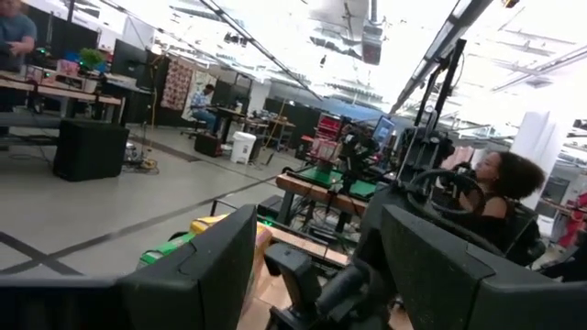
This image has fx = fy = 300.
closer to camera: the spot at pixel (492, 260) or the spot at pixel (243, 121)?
Closer: the spot at pixel (492, 260)

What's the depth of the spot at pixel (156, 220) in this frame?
The camera is 2.65 m from the spot at pixel (156, 220).

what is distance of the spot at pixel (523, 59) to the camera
Roughly 3.98 m from the viewpoint.

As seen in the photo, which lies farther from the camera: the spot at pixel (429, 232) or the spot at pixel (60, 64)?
The farther one is the spot at pixel (60, 64).

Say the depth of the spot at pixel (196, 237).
It's 0.08 m away.

